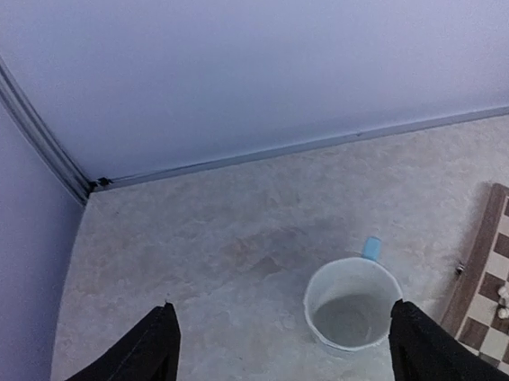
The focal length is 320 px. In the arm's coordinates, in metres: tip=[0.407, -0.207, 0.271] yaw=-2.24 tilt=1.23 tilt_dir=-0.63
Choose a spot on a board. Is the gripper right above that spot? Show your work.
Board: at (506, 266)
Where the gripper would land: below the image
Error right in the image ≈ 0.245 m
Error up in the image ≈ 0.090 m
Image right, in the arm's axes = (cos(yaw), sin(yaw)) = (cos(-2.24), sin(-2.24)) = (-0.620, -0.784)
Image up, in the arm's axes = (-sin(yaw), cos(yaw)) = (0.784, -0.620)
Move = error right * image right + error up * image up = 0.245 * (-0.620, -0.784) + 0.090 * (0.784, -0.620) = (-0.081, -0.248) m
New position = tip + move = (0.407, -0.207) + (-0.081, -0.248) = (0.326, -0.455) m
Length of the move = sqrt((-0.081)^2 + (-0.248)^2) = 0.261 m
Lined up (within 0.02 m)? 0.261 >= 0.02, so no
